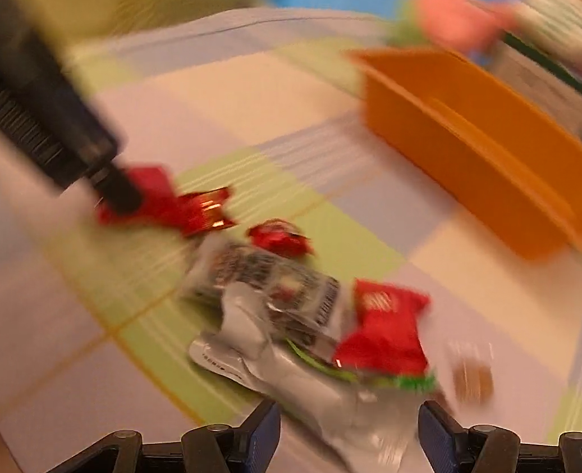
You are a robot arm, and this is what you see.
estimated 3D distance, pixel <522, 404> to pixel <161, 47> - 483 millimeters
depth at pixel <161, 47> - 432 millimeters
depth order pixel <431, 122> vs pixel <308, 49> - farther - pixel <308, 49>
